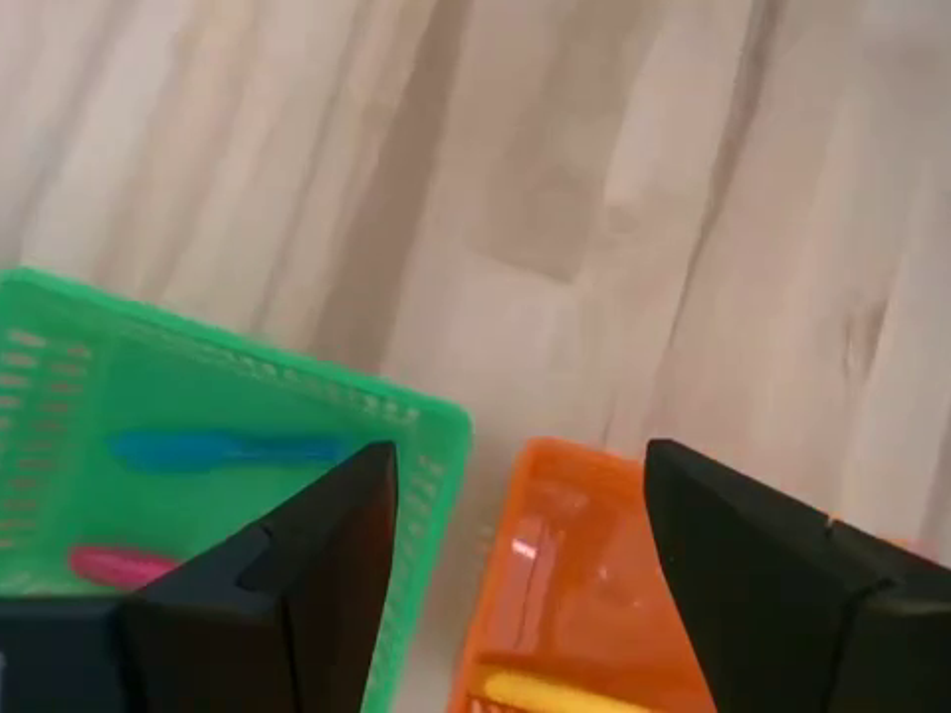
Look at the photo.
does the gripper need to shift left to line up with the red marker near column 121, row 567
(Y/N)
Y.

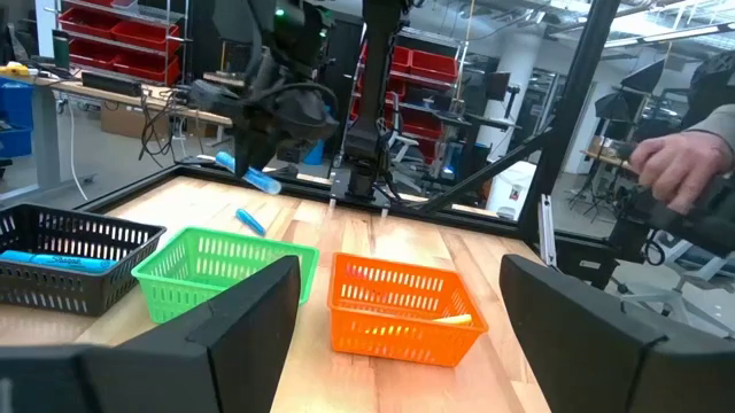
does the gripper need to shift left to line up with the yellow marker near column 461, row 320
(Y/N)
N.

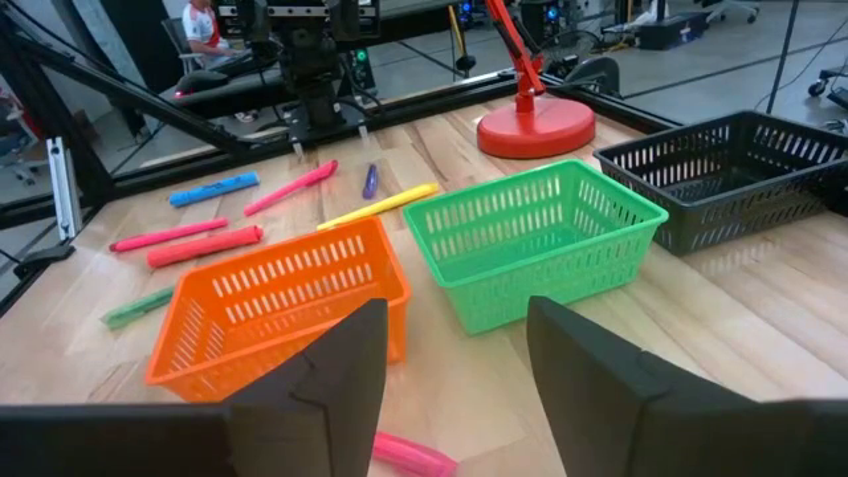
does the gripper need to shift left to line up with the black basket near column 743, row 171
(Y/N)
N.

